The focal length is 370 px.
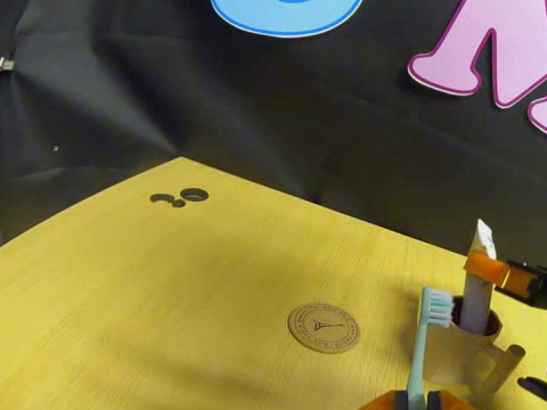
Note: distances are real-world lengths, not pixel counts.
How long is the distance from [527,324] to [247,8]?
2.563 ft

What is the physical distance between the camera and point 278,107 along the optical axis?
658mm

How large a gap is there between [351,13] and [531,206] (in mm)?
504

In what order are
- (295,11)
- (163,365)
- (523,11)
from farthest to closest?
(295,11) > (523,11) > (163,365)

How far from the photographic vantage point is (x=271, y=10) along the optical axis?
0.540 metres

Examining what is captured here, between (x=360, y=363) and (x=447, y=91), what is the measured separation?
47.2 cm

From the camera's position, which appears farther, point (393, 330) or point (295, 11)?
point (295, 11)

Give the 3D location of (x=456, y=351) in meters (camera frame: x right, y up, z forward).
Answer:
(0.188, -0.183, 0.329)

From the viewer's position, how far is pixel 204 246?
0.556 m

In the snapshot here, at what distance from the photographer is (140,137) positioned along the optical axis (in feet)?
2.509

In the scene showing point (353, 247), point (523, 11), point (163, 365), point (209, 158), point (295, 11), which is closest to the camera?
point (163, 365)

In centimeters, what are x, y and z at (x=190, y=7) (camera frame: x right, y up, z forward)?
(-19.9, 40.7, 58.6)

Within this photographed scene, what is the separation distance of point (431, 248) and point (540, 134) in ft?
1.096

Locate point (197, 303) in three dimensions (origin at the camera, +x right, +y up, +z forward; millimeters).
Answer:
(-102, -132, 439)

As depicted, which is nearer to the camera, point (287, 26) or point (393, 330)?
point (393, 330)

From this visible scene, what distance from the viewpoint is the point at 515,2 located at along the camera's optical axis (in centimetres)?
38.7

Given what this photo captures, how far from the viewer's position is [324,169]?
2.280 ft

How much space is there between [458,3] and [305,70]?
0.907 feet

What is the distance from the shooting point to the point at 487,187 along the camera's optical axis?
55.9 cm

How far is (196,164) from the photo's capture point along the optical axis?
2.773 ft

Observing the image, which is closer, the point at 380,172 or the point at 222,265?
the point at 222,265

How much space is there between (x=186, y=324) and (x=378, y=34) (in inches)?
20.94

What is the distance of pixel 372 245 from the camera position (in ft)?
2.122
